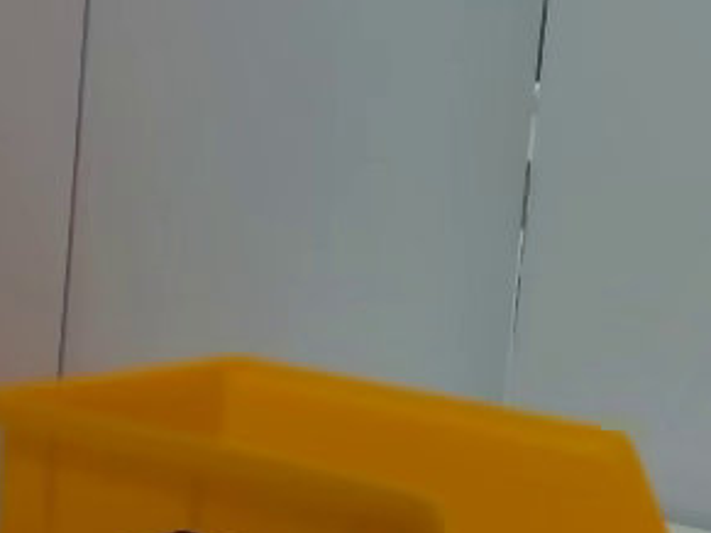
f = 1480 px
line length point x=194, y=375 to point x=692, y=451 (meters) = 0.411
direct distance point x=624, y=162–point x=223, y=333 (meters) = 0.324
point x=624, y=162 or point x=223, y=333 nearer camera = point x=223, y=333
